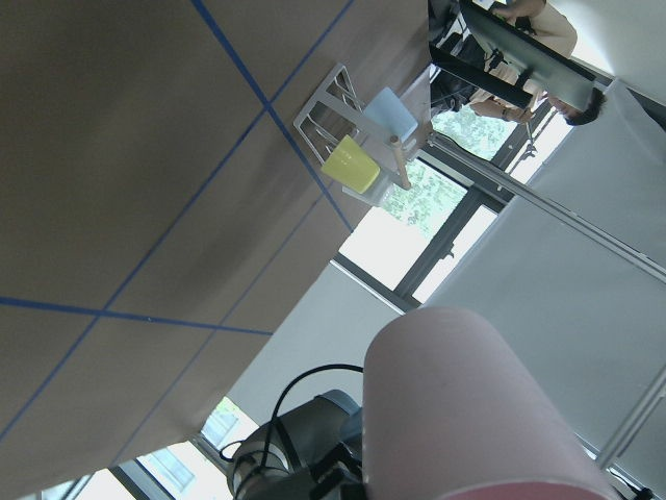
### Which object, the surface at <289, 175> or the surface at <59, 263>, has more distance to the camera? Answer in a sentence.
The surface at <289, 175> lies farther out.

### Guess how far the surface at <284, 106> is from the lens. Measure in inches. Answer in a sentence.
The depth is 30in.

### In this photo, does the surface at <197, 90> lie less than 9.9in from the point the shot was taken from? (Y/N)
N

